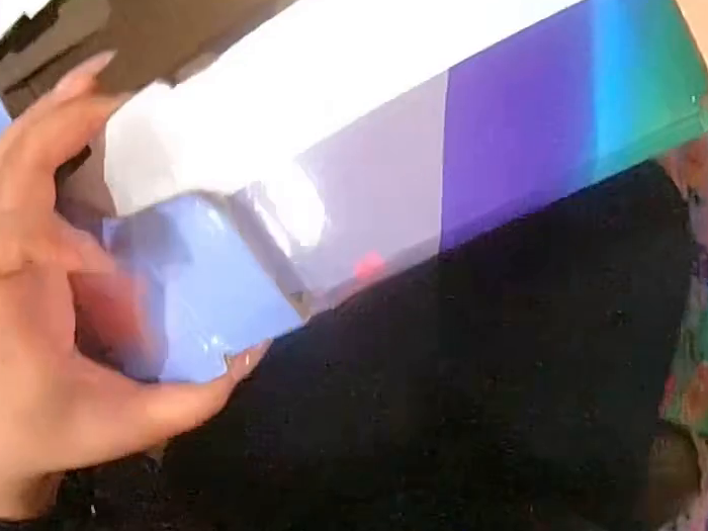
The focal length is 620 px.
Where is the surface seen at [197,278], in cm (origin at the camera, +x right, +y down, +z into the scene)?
(-5.2, 0.4, 20.0)

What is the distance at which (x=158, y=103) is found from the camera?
0.182m

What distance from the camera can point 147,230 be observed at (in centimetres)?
19.9

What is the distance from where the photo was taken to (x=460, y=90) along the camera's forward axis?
0.169 meters

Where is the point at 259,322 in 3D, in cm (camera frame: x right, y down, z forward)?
(-3.1, 1.9, 20.2)

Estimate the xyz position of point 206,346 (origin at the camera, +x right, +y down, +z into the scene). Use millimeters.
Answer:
(-52, 28, 213)

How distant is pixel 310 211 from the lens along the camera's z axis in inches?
7.62

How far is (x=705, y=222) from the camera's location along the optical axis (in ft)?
2.304

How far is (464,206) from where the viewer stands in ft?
0.604

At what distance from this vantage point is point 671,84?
156 mm

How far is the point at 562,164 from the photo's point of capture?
6.83 inches

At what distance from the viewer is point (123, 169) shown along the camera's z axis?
0.195 m
